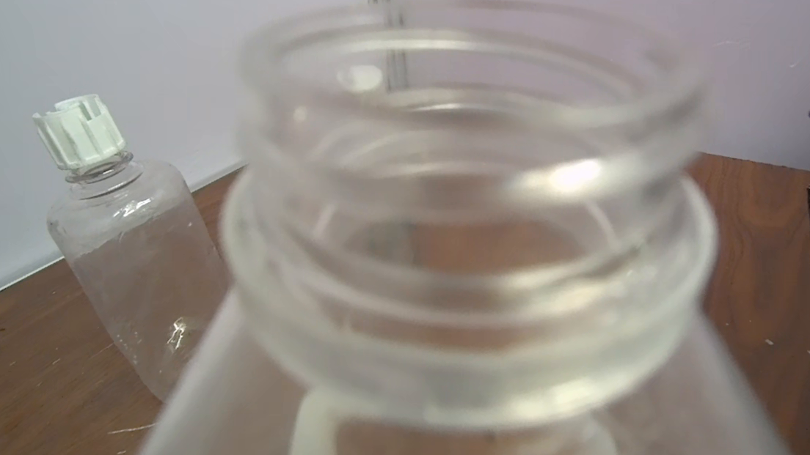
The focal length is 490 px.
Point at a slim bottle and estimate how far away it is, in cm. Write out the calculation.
Pixel: (130, 232)
Edges: (57, 104), (196, 342)
Size in pixels = √((196 - 57)² + (342 - 104)²) = 276 px
Real size ≈ 14.4 cm
Distance from the camera = focal length × real size / size in pixels = 490 × 14.4 / 276 = 25.6 cm
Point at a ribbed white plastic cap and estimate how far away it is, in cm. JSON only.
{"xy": [81, 135], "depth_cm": 24.8}
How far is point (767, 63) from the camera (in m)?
0.525
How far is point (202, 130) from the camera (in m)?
0.581
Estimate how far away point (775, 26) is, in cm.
50.6
